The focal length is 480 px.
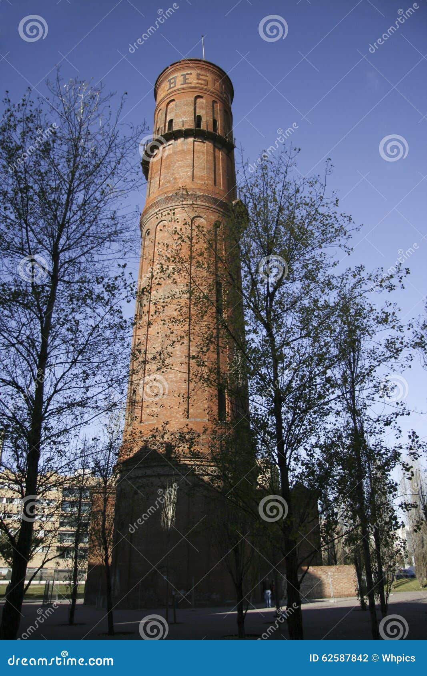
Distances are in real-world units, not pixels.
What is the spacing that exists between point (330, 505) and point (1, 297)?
7.21 m

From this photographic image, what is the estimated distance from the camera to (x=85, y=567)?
3184 centimetres

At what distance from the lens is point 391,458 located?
10039 millimetres

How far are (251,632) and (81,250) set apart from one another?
38.5ft

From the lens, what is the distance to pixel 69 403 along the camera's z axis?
8492 mm

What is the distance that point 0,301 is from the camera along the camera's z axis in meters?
8.12

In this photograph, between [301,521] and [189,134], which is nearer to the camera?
[301,521]

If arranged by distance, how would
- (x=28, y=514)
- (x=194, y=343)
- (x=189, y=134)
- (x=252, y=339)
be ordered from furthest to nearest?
(x=189, y=134) > (x=194, y=343) > (x=252, y=339) > (x=28, y=514)

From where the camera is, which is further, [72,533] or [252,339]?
[72,533]

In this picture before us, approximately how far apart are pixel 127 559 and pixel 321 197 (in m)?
16.9

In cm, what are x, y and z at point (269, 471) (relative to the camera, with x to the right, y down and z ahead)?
(133, 317, 1135)

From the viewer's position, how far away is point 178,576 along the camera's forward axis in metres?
19.3

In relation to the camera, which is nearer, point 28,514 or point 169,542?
point 28,514

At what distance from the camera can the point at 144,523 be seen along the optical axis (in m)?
20.4

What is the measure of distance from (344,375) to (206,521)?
1050cm

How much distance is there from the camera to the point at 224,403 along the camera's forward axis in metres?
21.3

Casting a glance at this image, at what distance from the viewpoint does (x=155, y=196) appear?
88.3 ft

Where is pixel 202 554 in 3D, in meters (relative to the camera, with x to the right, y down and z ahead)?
(-0.47, 9.00, 19.81)

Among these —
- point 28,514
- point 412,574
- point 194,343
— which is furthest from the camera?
point 412,574

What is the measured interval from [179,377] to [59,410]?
13746mm

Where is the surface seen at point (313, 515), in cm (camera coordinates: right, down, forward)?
(197, 348, 938)

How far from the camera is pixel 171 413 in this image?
21422 mm

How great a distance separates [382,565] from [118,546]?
11.2 m
